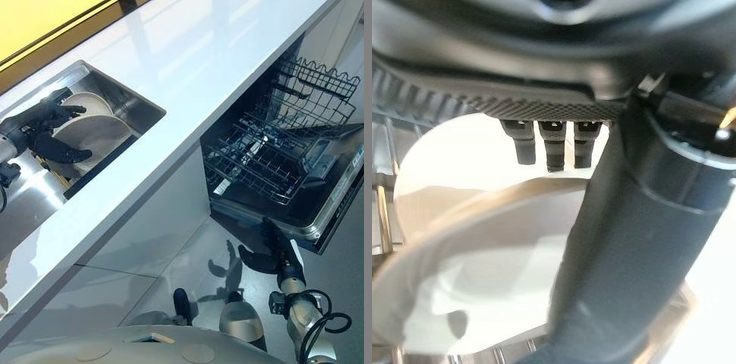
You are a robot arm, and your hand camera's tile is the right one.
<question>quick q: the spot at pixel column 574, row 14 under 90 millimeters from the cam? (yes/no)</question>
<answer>Yes.</answer>
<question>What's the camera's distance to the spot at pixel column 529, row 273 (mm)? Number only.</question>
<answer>150</answer>
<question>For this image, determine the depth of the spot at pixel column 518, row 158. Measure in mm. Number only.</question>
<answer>142</answer>
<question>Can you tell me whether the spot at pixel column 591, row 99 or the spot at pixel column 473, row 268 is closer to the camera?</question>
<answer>spot at pixel column 591, row 99</answer>
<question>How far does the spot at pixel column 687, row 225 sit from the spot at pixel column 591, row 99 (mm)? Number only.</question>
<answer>40</answer>
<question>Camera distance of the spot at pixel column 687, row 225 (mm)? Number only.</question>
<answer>51</answer>
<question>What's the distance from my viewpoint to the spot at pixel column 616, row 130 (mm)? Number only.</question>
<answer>60</answer>
